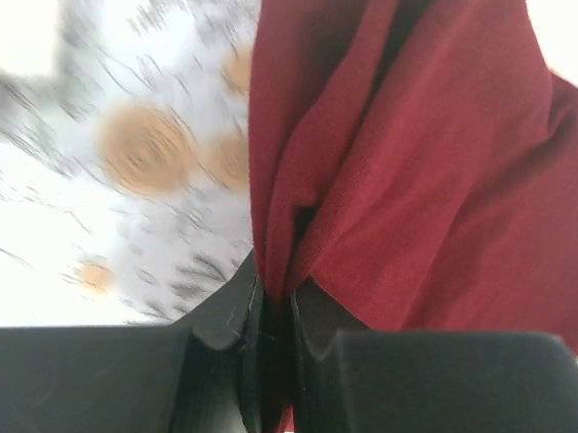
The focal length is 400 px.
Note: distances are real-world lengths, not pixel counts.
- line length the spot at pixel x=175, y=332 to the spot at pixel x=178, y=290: 168 millimeters
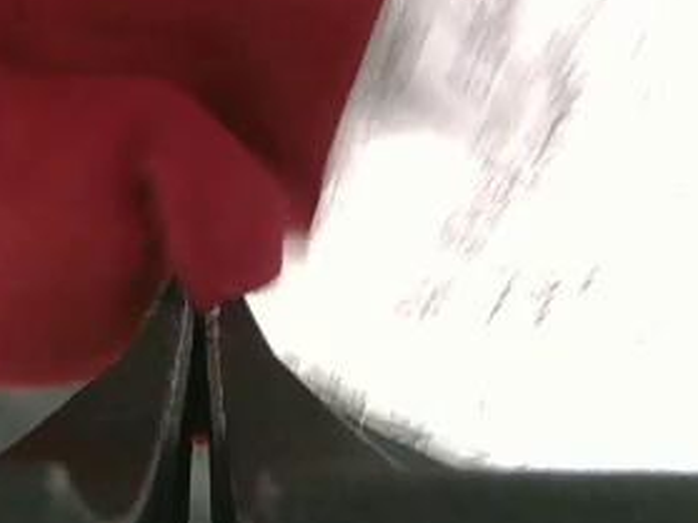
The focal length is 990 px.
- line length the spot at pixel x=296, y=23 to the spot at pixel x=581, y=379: 98 millimeters
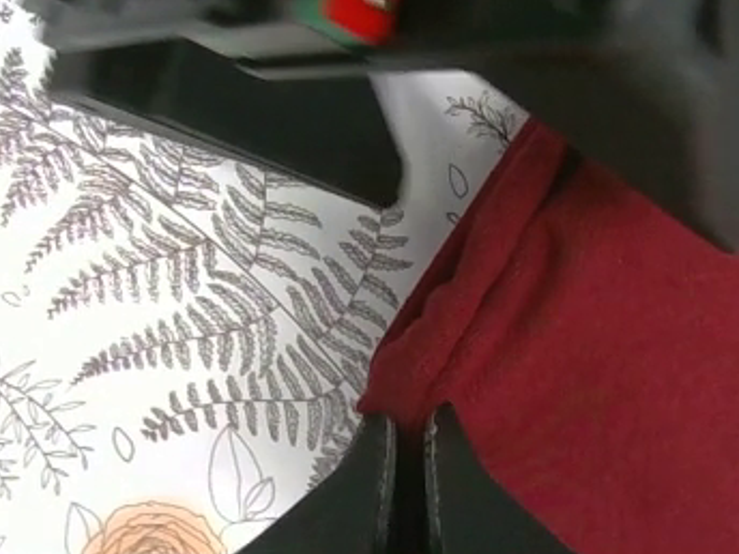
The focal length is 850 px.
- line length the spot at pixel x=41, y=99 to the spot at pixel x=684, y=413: 175 millimeters
